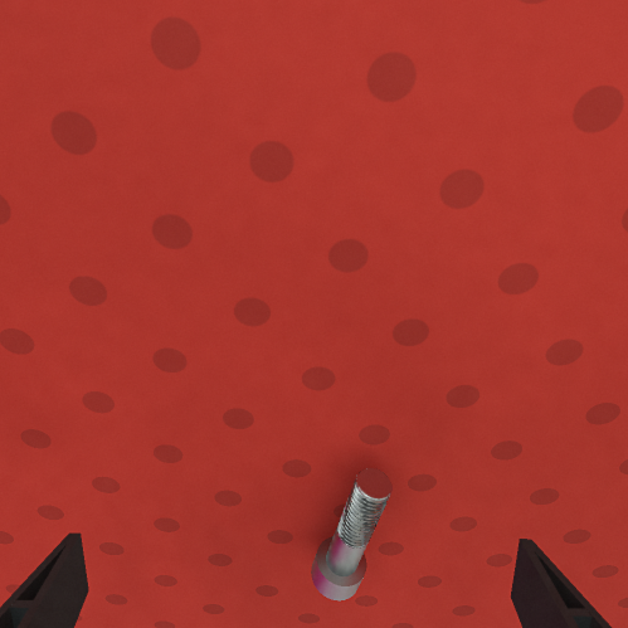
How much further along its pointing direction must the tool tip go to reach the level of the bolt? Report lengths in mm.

I'd say 20 millimetres.

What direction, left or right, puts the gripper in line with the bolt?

That's right.

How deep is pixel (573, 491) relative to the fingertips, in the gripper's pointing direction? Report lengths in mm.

Roughly 29 millimetres ahead of the tips.

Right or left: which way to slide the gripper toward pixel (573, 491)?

Looks like right.

